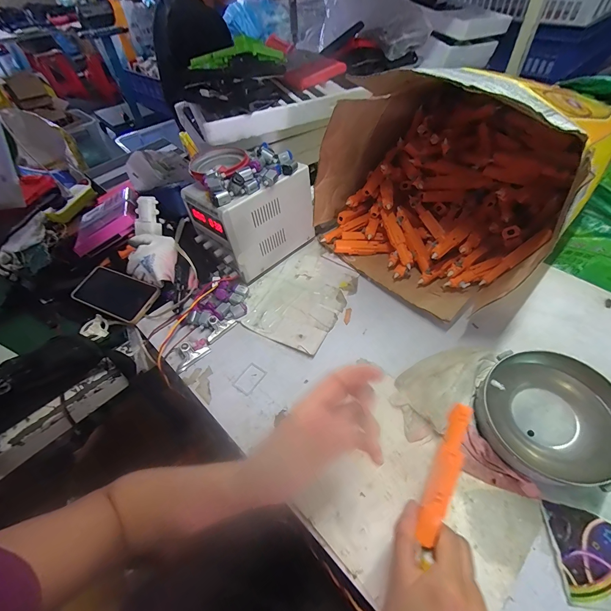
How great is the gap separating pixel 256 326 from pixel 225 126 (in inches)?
14.43

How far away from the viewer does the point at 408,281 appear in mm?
546

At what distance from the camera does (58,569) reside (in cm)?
23.6

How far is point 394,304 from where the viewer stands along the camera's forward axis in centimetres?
52.8

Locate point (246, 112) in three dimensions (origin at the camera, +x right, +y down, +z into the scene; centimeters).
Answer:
(-10.6, -34.8, 56.2)

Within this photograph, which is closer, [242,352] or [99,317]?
[242,352]

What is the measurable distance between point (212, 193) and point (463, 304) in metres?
0.42

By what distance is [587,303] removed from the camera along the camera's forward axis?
51.0 centimetres

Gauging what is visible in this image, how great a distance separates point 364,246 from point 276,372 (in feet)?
0.95

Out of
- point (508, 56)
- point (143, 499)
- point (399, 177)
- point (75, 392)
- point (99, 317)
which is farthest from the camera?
point (508, 56)

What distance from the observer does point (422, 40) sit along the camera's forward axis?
81.7 cm

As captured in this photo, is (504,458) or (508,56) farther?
(508,56)

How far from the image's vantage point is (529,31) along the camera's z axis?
0.92m

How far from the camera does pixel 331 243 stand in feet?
1.97

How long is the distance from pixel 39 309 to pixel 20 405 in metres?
0.24

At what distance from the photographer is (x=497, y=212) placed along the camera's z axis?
526mm

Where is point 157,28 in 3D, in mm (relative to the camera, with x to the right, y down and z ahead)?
(-514, -964, 1082)

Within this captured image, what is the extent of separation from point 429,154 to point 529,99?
0.21 meters

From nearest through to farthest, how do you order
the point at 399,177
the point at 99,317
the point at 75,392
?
the point at 75,392 → the point at 99,317 → the point at 399,177

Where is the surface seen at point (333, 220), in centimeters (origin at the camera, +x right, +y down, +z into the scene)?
(5.7, -17.4, 63.6)

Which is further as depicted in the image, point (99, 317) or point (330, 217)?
point (330, 217)

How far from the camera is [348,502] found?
367 mm

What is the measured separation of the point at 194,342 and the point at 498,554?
0.46 metres
